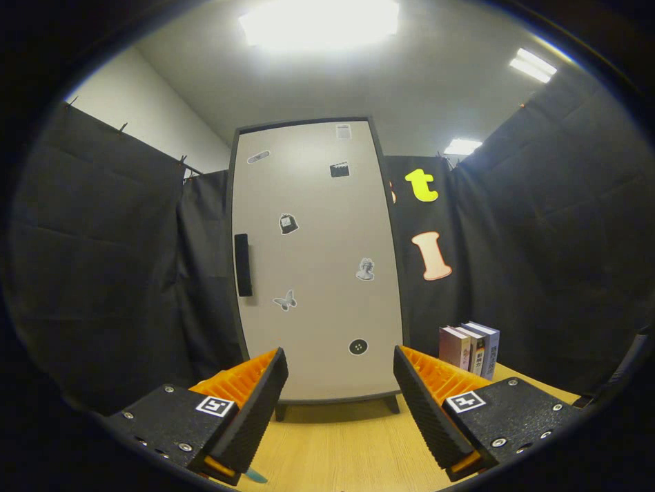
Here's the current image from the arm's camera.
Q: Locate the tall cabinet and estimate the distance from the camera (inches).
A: (315, 259), 17.1 in
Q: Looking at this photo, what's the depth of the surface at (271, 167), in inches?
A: Roughly 18.4 in.
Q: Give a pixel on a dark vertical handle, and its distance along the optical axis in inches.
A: (243, 264), 16.7 in
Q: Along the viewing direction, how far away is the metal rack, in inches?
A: There isn't a metal rack in this view.
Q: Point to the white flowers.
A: I'd need a view that shows the white flowers, and this one doesn't.
